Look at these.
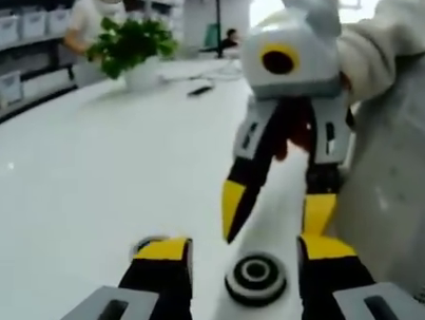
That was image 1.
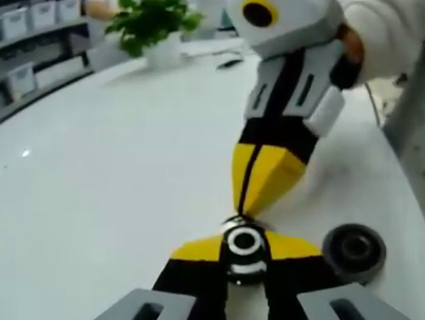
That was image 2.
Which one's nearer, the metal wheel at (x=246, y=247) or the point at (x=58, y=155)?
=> the metal wheel at (x=246, y=247)
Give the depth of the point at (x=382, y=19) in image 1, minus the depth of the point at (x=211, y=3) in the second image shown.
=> -395.6cm
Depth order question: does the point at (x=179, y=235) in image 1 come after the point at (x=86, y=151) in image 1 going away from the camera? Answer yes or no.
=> no
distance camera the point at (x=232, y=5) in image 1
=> 428.2cm
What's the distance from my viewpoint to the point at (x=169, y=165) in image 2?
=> 23.8cm
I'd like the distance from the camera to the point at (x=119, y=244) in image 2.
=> 15.7cm
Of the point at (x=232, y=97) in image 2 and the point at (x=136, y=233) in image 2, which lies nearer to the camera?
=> the point at (x=136, y=233) in image 2
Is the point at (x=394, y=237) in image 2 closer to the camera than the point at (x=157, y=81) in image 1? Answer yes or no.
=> yes
